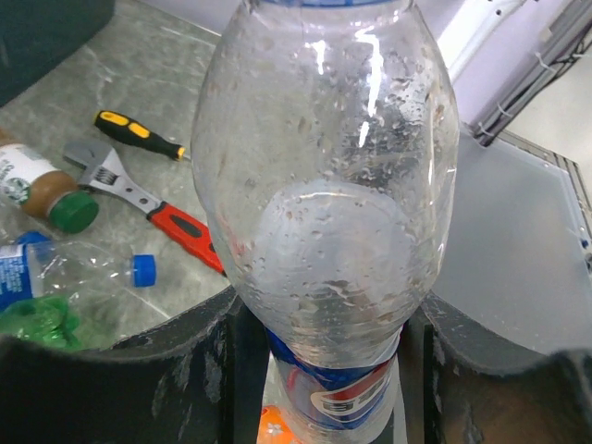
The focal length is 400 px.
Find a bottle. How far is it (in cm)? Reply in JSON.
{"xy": [14, 171], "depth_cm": 36.1}
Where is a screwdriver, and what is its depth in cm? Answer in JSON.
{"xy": [120, 127], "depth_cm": 46.0}
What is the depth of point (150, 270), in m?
0.366
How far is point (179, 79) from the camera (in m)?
0.578
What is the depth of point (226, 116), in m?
0.064
